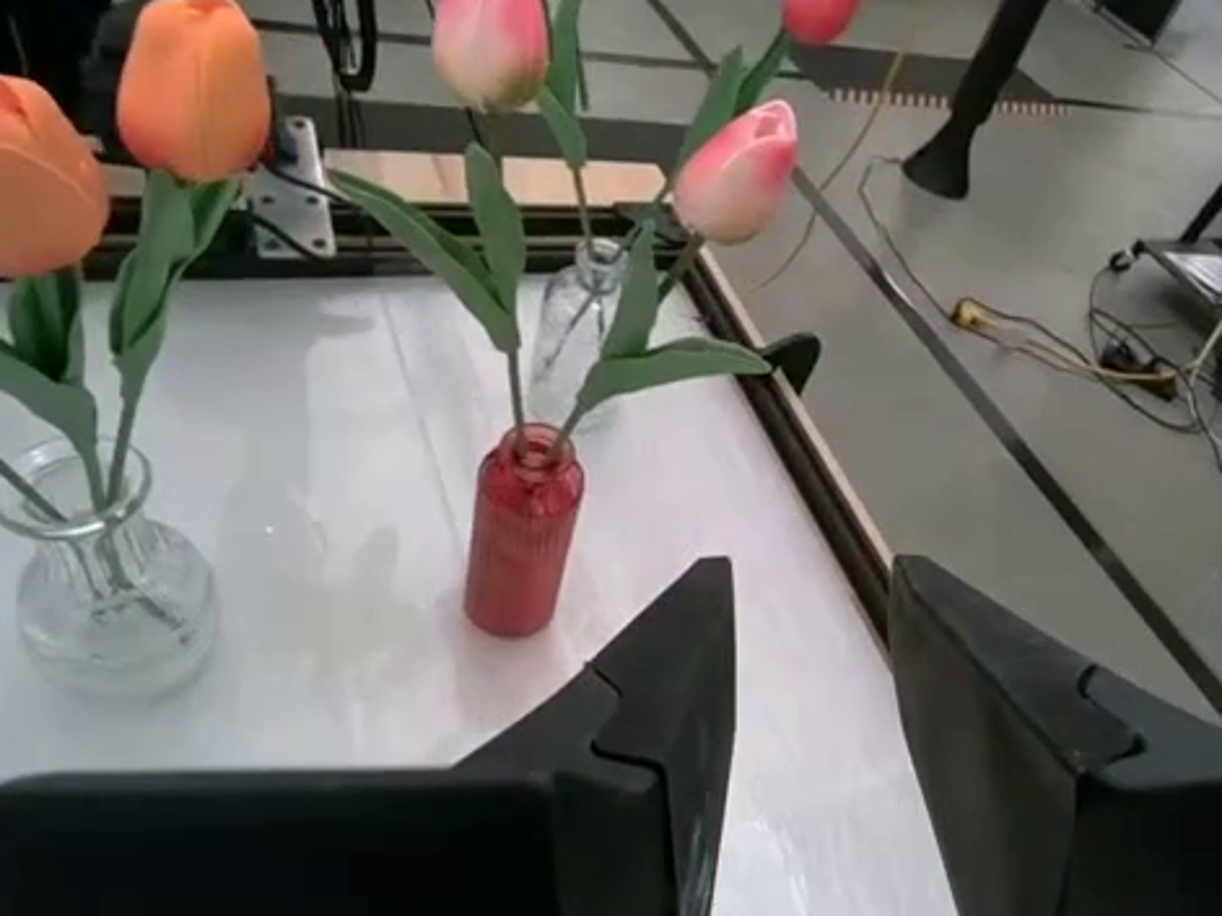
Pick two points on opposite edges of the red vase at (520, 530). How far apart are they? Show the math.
Physical span ≈ 4.8 cm
Endpoints: (474, 525), (572, 536)
Apparent span = √((572 - 474)² + (536 - 525)²) = 99 px
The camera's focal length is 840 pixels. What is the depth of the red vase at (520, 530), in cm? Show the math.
Depth = focal length × physical span / apparent span = 840 × 4.8 / 99 = 40.7 cm
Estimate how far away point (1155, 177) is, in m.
3.774
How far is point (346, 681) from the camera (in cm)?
43.5
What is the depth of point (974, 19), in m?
4.681
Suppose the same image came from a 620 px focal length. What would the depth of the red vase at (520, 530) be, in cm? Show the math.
Depth = focal length × physical span / apparent span = 620 × 4.8 / 99 = 30.1 cm
